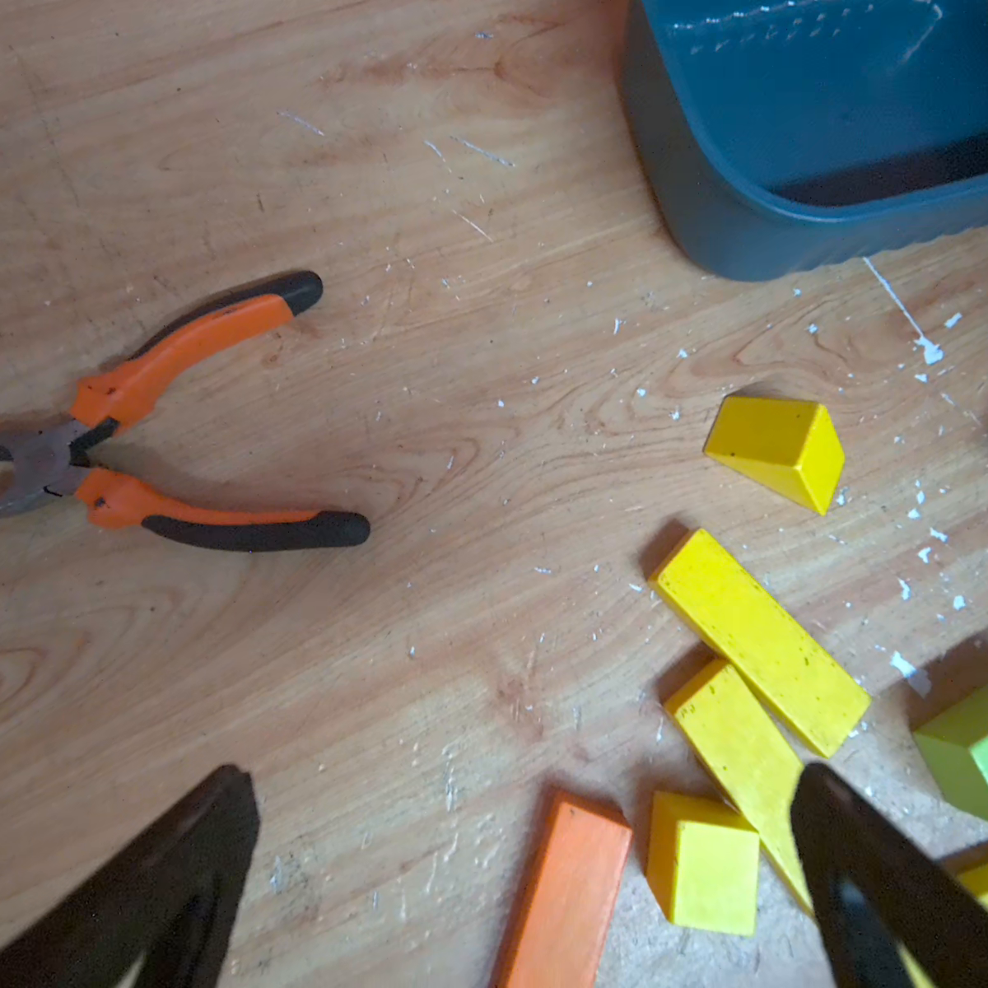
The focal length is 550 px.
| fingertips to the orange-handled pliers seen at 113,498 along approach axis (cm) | 12 |
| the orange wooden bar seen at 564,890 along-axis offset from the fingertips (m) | 0.05 |
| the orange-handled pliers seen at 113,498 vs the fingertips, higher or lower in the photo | higher |
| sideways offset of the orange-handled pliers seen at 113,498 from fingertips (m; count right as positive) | -0.15 |
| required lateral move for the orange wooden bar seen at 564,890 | right |
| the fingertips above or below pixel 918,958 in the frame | above |
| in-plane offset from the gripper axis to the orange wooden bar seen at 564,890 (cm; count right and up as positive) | [2, -12] |
